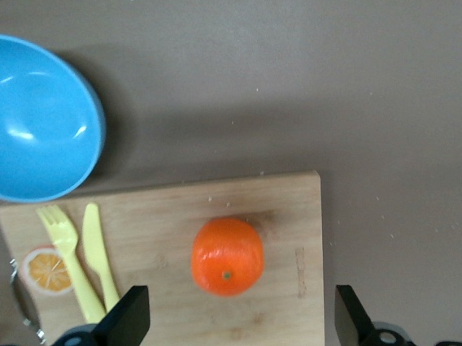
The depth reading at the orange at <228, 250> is 28.6 cm.
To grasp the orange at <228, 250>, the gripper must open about 6.7 cm.
